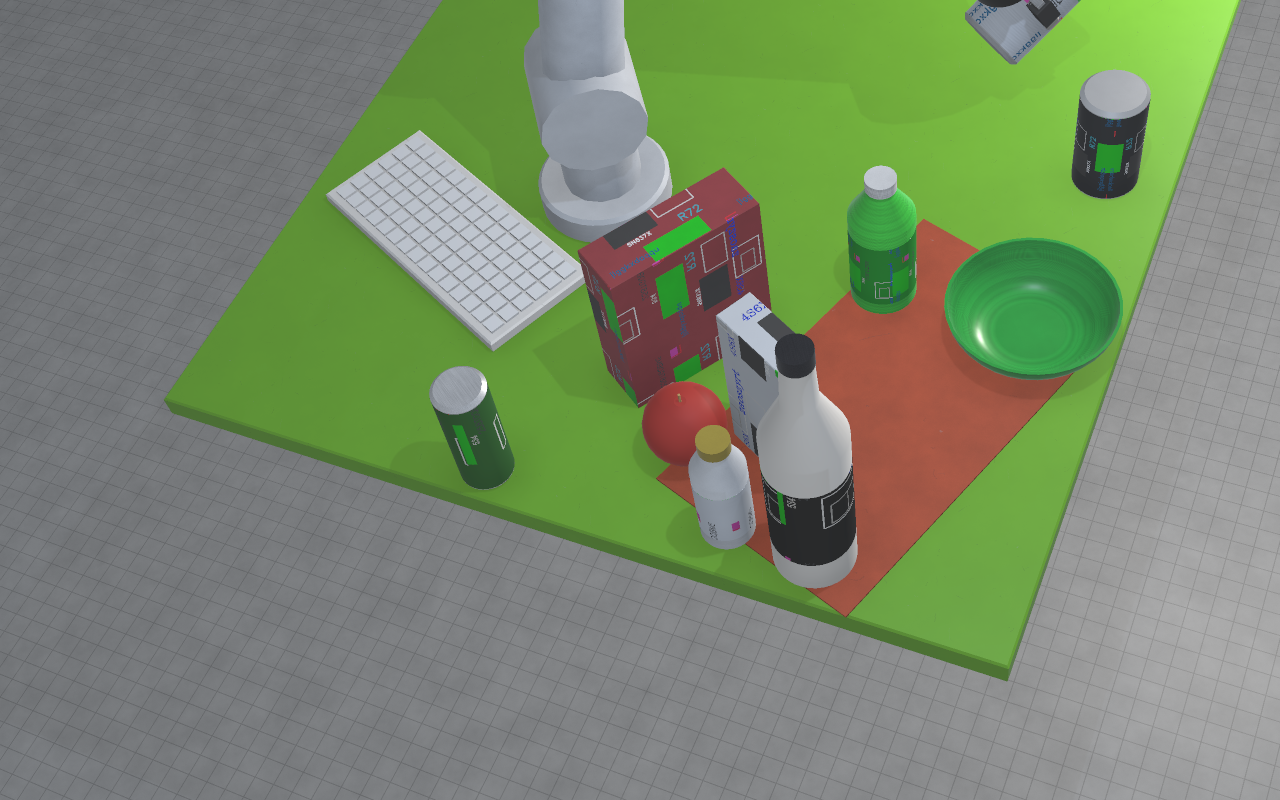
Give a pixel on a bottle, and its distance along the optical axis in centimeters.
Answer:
[882, 244], 155.0 centimeters

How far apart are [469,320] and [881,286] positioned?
16.33 inches

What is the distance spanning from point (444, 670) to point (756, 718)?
0.482 metres

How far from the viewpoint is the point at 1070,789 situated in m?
2.288

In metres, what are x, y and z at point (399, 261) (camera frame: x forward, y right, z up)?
(1.748, -0.252, 0.145)

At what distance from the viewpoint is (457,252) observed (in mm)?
1738

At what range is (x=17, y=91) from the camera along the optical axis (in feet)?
11.285

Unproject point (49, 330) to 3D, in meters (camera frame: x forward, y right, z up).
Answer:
(3.040, -1.078, 0.127)

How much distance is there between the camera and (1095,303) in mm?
1586

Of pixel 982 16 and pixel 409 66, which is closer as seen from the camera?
pixel 982 16

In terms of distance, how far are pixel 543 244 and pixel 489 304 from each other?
0.091 m

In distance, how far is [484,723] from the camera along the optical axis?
2466mm

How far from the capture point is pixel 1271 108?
2.952 m

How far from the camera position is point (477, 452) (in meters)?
1.525

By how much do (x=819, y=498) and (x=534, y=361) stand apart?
1.369ft

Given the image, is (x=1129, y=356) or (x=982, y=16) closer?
(x=982, y=16)

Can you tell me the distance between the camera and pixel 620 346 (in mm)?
1543

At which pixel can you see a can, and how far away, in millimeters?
(1110,133), 1603 millimeters
